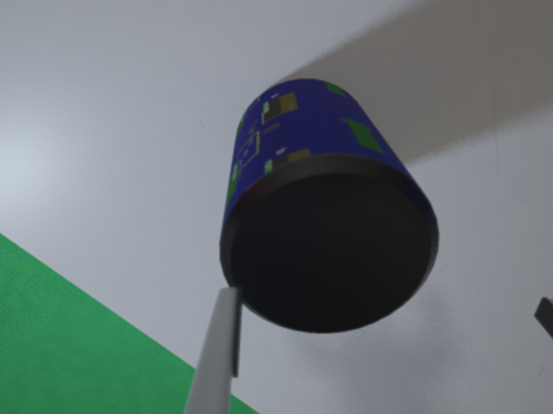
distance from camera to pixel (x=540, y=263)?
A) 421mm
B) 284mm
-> B
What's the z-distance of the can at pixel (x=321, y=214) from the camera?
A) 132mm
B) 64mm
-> A
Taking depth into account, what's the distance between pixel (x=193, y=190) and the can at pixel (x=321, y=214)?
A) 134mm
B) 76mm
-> A
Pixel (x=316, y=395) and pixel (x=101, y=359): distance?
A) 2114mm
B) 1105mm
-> B
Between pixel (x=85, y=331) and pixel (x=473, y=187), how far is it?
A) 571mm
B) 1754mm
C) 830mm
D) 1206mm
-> D
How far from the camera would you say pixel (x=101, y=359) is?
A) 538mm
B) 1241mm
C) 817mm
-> B
